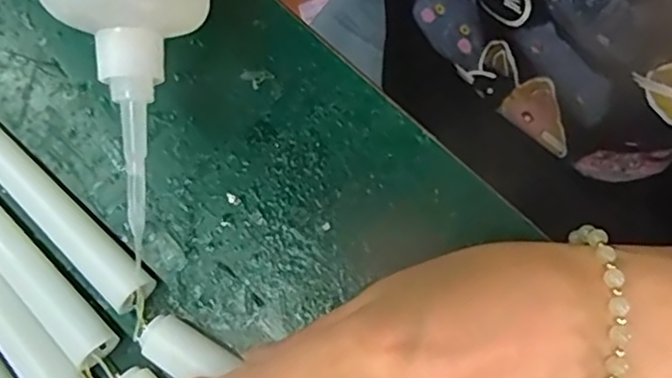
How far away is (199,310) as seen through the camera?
0.769 ft

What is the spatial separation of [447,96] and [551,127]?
0.087 m

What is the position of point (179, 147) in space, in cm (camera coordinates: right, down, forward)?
(-6.2, -1.6, 25.0)

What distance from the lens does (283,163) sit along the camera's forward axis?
0.815ft

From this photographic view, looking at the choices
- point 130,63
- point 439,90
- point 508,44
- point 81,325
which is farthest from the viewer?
point 439,90

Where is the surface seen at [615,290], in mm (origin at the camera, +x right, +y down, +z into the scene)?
(83, 30, 185)

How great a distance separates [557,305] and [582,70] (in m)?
0.185

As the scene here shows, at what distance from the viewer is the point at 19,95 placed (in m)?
0.260

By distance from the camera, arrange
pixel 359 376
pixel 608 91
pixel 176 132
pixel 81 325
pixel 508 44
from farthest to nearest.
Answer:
pixel 508 44, pixel 608 91, pixel 176 132, pixel 81 325, pixel 359 376

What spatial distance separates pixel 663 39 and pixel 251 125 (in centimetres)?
17.5

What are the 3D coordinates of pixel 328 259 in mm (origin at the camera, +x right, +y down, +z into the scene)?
(-3, 27, 237)

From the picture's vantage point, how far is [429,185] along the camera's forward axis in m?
0.241

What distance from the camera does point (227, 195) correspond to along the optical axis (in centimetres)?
24.6

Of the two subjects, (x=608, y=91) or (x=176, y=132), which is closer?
(x=176, y=132)

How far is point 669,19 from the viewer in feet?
0.827

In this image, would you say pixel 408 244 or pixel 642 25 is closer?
pixel 408 244

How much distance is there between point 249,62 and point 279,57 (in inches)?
0.50

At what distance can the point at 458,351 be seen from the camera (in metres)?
0.173

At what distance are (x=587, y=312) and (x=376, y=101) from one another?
0.375 feet

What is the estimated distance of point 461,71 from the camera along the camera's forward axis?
430mm

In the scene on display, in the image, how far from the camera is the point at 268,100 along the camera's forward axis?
0.255m

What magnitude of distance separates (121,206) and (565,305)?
0.165 metres

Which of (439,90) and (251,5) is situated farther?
(439,90)
